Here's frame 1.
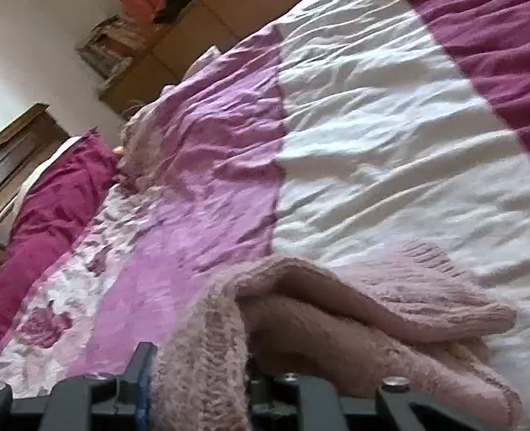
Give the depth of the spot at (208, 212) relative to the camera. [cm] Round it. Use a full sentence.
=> The depth of the spot at (208, 212) is 79 cm.
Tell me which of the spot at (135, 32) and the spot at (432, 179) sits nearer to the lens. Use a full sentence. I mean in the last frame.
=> Of the spot at (135, 32) and the spot at (432, 179), the lower depth value goes to the spot at (432, 179).
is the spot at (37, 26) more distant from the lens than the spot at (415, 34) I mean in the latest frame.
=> Yep.
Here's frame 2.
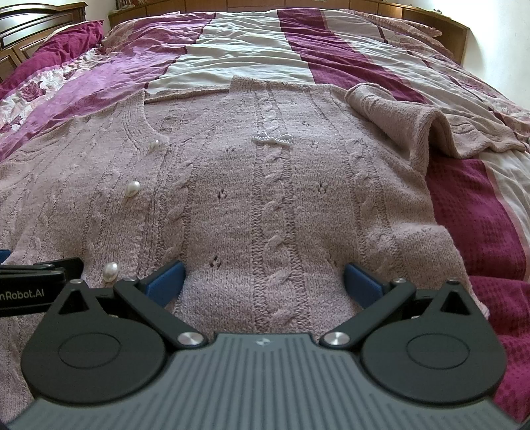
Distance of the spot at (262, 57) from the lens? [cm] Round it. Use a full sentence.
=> The depth of the spot at (262, 57) is 42 cm.
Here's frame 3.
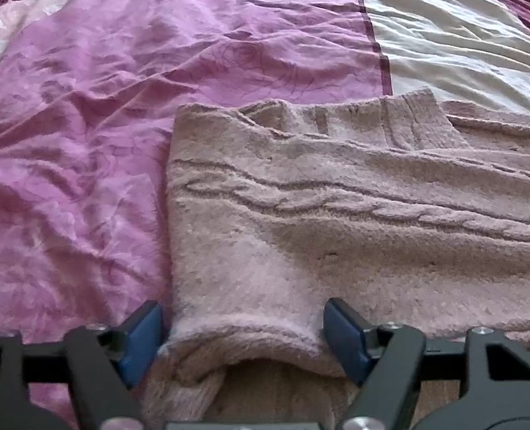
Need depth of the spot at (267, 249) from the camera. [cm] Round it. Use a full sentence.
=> The spot at (267, 249) has a depth from the camera of 19 cm.
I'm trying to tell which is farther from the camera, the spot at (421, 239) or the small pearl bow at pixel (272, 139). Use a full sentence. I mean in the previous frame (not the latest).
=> For the spot at (421, 239) versus the small pearl bow at pixel (272, 139), the deeper object is the small pearl bow at pixel (272, 139).
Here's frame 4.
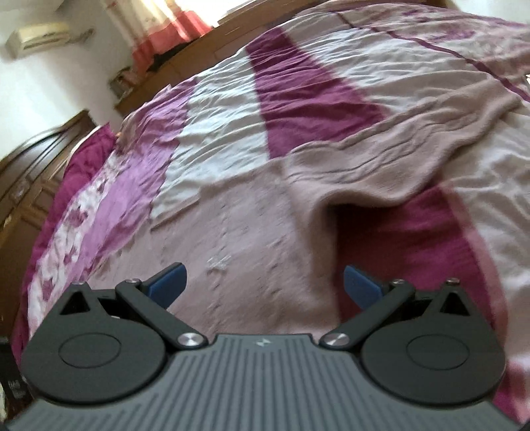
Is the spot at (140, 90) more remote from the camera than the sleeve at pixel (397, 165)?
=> Yep.
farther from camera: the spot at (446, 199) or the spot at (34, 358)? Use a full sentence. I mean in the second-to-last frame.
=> Between the spot at (34, 358) and the spot at (446, 199), the one that lies farther from the camera is the spot at (446, 199).
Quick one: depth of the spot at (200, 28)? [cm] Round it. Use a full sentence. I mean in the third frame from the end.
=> The distance between the camera and the spot at (200, 28) comes out to 72 cm.
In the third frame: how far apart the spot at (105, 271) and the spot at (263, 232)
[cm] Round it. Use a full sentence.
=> From the spot at (105, 271) to the spot at (263, 232) it is 7 cm.
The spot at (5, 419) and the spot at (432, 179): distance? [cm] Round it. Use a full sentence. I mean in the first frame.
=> The actual distance between the spot at (5, 419) and the spot at (432, 179) is close to 40 cm.
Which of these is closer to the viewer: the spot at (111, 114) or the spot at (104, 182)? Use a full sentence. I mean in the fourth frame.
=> Of the spot at (111, 114) and the spot at (104, 182), nearest the camera position is the spot at (104, 182).
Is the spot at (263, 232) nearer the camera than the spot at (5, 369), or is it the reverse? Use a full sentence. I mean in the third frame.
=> Depth-wise, of the spot at (263, 232) and the spot at (5, 369), the nearer is the spot at (5, 369).
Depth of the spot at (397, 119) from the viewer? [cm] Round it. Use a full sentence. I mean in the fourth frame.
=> The spot at (397, 119) sits 26 cm from the camera.
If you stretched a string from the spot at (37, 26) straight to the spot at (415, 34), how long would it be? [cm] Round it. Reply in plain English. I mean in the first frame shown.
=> Straight-line distance, the spot at (37, 26) to the spot at (415, 34): 252 cm.
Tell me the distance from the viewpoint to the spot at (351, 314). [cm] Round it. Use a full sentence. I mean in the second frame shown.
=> Seen from the camera, the spot at (351, 314) lies at a depth of 12 cm.
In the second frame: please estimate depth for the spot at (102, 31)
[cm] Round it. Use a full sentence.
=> Relative to the camera, the spot at (102, 31) sits at a depth of 89 cm.
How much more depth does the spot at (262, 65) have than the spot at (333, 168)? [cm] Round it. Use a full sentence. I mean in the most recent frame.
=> The depth gap between the spot at (333, 168) and the farther spot at (262, 65) is 50 cm.
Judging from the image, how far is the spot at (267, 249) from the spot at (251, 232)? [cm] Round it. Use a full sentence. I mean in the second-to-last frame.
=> distance from the spot at (267, 249) to the spot at (251, 232) is roughly 1 cm
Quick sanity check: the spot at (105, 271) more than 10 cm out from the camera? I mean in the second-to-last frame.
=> Yep.
